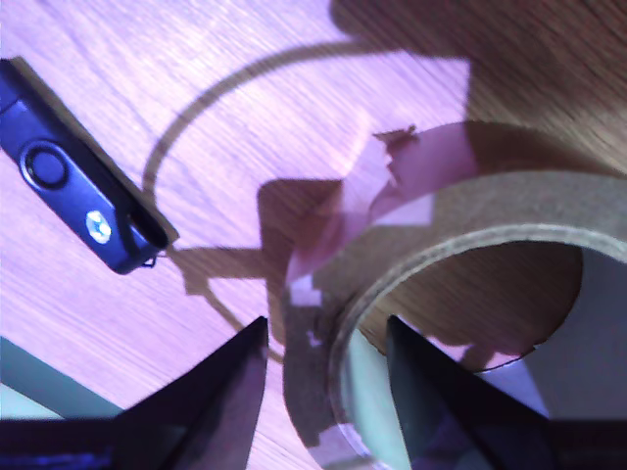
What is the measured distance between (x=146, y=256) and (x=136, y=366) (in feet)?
0.19

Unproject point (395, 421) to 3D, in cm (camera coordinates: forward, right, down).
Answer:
(13.7, 2.3, 5.7)

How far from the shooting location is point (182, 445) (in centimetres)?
7.2

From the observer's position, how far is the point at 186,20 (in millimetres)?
120

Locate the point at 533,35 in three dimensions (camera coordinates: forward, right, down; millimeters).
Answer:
(117, 56, -52)

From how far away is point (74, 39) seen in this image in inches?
4.88

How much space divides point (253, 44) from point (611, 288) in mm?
125

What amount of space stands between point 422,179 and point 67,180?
10.1 cm

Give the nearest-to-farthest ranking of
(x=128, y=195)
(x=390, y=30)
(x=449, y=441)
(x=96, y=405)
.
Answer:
(x=449, y=441) < (x=390, y=30) < (x=128, y=195) < (x=96, y=405)

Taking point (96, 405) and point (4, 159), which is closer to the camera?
point (4, 159)

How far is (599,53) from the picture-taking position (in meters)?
0.12

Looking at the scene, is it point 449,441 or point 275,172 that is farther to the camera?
point 275,172

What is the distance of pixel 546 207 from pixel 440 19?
0.201 ft

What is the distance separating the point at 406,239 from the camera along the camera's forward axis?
3.53 inches

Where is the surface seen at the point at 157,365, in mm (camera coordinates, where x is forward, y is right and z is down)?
(172, -62, 50)

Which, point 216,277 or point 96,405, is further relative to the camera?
point 96,405

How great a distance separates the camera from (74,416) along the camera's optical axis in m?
0.20

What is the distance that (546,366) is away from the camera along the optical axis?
0.493ft

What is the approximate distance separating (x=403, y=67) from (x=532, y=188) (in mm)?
56

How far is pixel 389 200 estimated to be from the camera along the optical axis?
9.4 cm

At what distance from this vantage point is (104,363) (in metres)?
0.17

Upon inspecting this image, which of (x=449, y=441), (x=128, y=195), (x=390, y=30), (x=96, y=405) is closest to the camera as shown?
(x=449, y=441)

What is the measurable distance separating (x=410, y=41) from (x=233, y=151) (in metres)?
0.06
